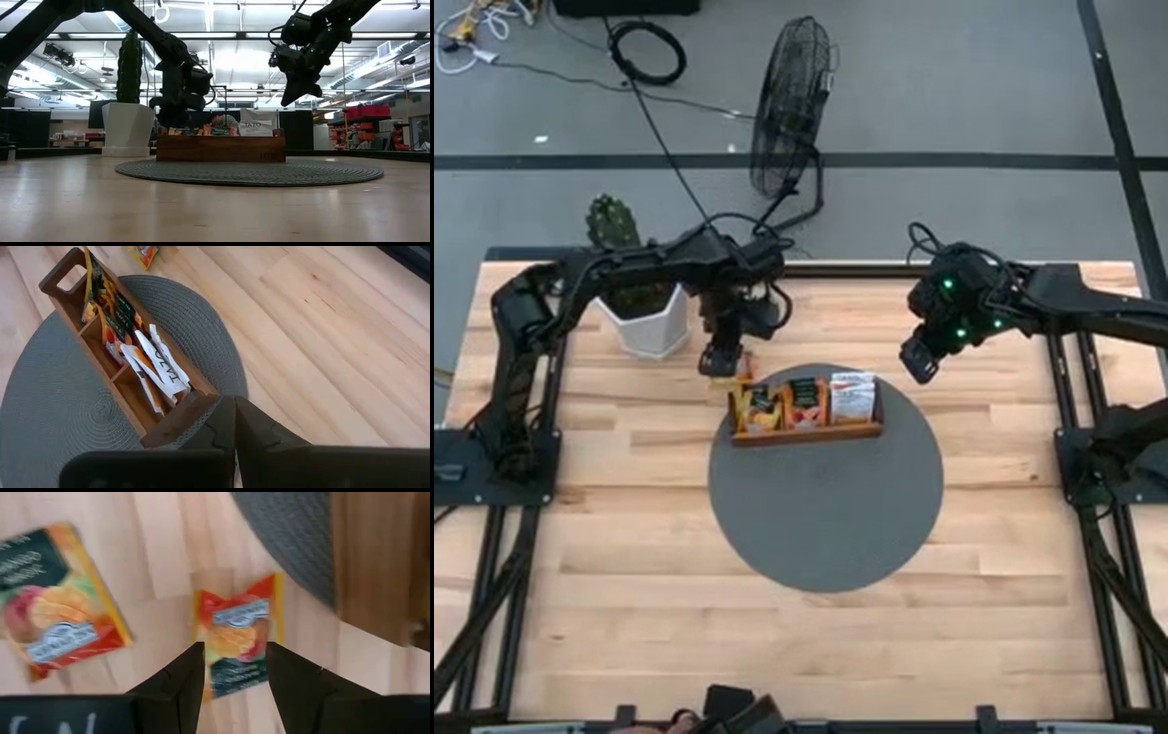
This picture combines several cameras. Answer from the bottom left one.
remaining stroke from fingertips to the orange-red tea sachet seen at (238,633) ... 0.021 metres
